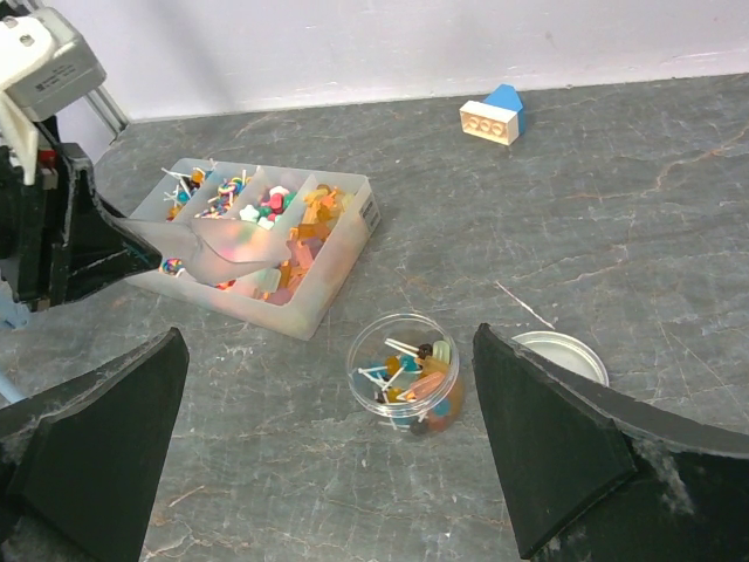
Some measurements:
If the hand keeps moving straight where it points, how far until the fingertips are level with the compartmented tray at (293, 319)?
Roughly 18.3 centimeters
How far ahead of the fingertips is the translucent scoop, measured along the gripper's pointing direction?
Roughly 19.3 centimeters
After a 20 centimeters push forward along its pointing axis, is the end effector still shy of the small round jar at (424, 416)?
No
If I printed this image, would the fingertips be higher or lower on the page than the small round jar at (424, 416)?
Higher
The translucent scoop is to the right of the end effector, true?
No
